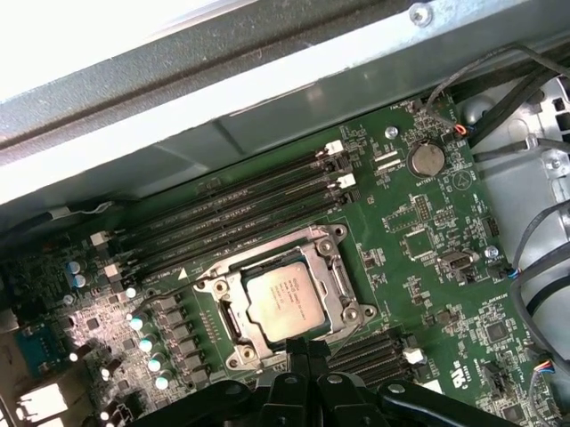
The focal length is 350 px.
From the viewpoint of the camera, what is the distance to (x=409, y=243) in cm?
22.5

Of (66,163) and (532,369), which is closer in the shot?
(66,163)

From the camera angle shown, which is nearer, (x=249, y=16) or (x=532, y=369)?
(x=249, y=16)

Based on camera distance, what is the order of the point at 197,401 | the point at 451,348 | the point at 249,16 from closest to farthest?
the point at 249,16, the point at 197,401, the point at 451,348

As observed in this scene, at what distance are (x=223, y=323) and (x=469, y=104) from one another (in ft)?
0.709

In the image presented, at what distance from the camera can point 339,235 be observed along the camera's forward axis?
0.223 metres

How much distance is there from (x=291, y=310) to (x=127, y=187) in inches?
4.66

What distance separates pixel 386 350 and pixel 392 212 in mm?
89

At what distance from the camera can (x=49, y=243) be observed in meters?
0.219

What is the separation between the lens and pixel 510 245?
0.238 meters

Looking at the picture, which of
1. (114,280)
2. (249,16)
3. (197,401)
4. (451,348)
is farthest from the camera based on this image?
(451,348)

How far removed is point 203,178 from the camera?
0.219 m

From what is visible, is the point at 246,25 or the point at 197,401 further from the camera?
the point at 197,401

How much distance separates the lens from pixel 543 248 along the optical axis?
0.238 metres

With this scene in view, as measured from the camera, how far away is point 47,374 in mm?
215

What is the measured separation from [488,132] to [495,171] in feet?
0.089

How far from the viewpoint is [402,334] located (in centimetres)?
22.5

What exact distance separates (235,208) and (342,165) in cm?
7.0

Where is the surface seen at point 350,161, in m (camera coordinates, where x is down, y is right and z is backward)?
(-0.035, 0.041, -0.220)

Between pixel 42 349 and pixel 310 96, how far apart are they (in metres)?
0.224

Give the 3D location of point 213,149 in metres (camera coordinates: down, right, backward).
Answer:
(-0.031, -0.033, -0.161)

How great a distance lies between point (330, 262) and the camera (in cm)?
21.9

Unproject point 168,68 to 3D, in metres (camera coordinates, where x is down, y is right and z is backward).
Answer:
(-0.030, -0.023, -0.069)
